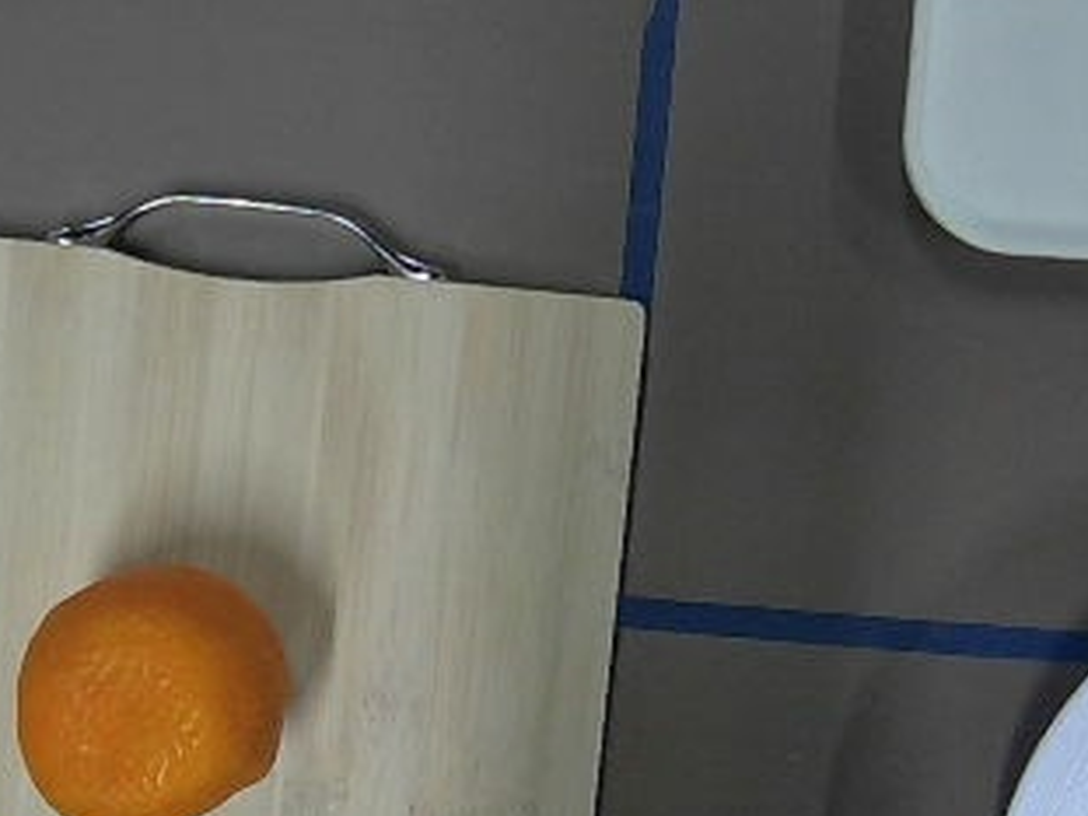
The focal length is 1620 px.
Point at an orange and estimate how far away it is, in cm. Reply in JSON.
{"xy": [152, 684], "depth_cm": 41.7}
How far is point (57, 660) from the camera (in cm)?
42.2
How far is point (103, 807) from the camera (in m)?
0.420
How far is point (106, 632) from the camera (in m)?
0.421
